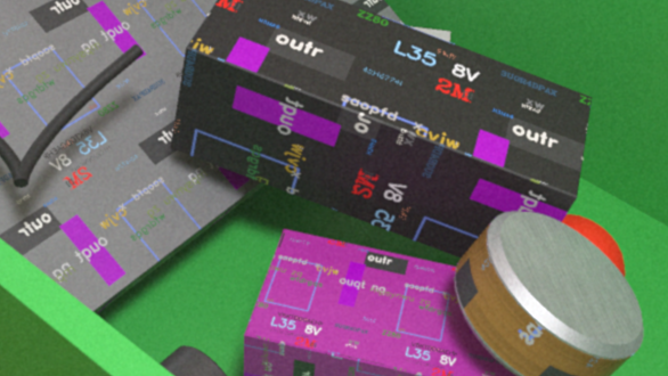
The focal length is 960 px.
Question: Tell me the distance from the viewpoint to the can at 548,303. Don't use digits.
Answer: Forty centimetres.

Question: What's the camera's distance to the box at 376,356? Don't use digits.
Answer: Forty-four centimetres.

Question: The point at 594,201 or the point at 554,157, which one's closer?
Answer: The point at 554,157.

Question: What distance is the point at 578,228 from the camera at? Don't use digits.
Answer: Fifty-two centimetres.

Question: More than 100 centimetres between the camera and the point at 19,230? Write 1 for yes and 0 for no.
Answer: 0

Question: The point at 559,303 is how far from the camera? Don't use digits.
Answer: Forty centimetres.

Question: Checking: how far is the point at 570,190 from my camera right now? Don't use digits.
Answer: Forty-five centimetres.

